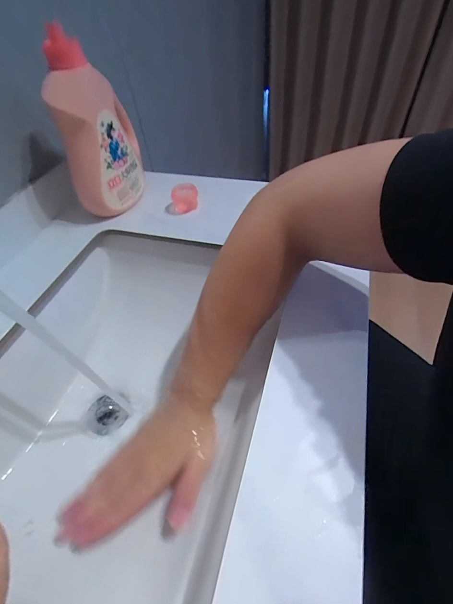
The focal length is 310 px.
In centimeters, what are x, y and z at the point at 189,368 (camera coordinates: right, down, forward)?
(-4.1, 7.3, 34.4)

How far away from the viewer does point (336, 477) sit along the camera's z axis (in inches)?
9.68

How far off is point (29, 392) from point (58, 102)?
0.391m

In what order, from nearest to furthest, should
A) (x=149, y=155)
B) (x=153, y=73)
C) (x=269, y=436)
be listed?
(x=269, y=436) → (x=153, y=73) → (x=149, y=155)

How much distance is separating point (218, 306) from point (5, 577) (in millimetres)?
249

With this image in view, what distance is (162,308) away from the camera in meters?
0.493

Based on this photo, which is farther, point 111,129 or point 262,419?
point 111,129

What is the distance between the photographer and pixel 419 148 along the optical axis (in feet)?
0.756

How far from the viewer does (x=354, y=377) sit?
29.6cm

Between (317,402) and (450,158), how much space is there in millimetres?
225

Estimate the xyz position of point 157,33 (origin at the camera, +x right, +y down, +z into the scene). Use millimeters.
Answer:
(-112, -437, 512)

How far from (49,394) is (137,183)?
35.7 centimetres

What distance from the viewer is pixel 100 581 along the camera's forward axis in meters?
0.274

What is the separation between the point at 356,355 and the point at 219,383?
14.6 centimetres

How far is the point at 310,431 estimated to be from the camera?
0.874 feet

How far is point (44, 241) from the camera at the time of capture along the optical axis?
0.513 meters

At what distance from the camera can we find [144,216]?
49.7cm

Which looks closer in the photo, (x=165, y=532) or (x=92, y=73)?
(x=165, y=532)

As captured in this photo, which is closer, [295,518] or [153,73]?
[295,518]

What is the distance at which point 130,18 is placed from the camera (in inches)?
21.16

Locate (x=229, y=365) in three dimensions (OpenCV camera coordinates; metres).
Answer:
(0.003, 0.069, 0.339)

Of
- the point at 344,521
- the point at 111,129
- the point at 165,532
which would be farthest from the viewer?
the point at 111,129

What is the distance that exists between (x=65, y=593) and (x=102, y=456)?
0.457ft
